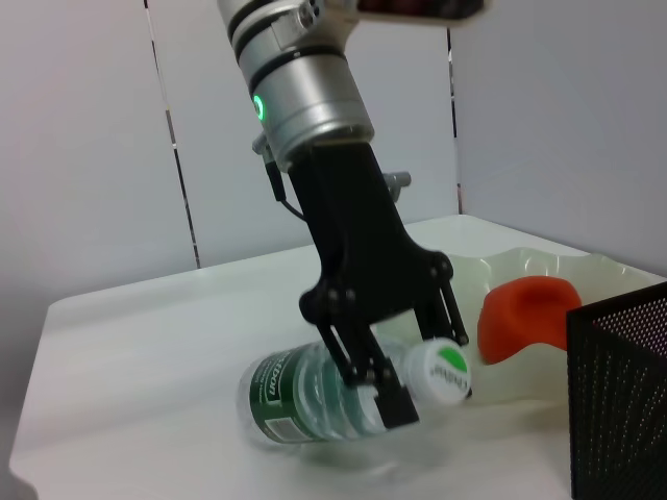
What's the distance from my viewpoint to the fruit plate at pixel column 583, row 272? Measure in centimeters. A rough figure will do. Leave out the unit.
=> 54
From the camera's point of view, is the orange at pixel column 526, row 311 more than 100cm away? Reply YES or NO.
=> NO
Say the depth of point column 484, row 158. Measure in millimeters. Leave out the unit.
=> 891
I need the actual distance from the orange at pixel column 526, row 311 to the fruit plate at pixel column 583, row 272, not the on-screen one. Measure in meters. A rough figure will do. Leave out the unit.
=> 0.10
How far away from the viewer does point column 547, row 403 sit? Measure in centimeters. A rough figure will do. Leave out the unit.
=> 44
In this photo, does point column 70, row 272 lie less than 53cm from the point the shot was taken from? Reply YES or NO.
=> NO
